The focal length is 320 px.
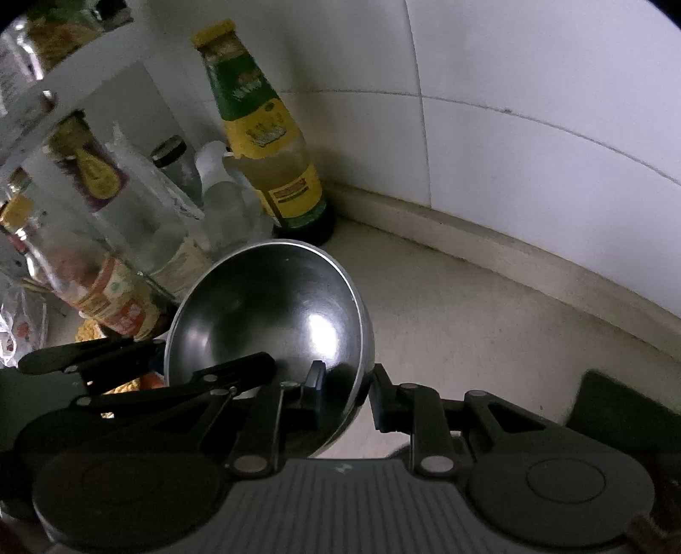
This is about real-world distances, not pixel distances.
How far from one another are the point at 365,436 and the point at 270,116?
27.5 cm

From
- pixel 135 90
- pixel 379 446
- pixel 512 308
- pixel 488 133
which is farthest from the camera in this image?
pixel 135 90

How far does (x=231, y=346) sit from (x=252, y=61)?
0.721 feet

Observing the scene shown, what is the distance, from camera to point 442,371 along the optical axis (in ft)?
0.841

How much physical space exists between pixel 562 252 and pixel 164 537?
312 mm

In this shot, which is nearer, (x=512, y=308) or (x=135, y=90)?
(x=512, y=308)

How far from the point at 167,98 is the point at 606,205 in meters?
0.580

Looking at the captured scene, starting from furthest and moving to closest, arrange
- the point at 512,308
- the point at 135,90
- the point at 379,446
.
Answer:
1. the point at 135,90
2. the point at 512,308
3. the point at 379,446

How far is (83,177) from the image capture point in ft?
0.504

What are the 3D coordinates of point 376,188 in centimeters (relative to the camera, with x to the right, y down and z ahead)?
(3.4, -11.4, 32.4)

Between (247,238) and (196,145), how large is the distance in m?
0.269

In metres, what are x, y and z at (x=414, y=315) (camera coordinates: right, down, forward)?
(0.064, 0.018, 0.290)

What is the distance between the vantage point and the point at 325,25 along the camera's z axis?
18.6 cm

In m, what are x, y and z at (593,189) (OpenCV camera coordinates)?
(0.185, -0.079, 0.174)

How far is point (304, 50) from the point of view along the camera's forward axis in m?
0.217

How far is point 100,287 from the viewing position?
0.696 feet

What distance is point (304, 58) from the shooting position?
0.225 m

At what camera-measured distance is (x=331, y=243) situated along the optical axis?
362 millimetres

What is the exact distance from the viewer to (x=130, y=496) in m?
0.038

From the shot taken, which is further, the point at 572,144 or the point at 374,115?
the point at 374,115

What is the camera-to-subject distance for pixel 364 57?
19.9 cm

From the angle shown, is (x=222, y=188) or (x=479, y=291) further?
(x=222, y=188)
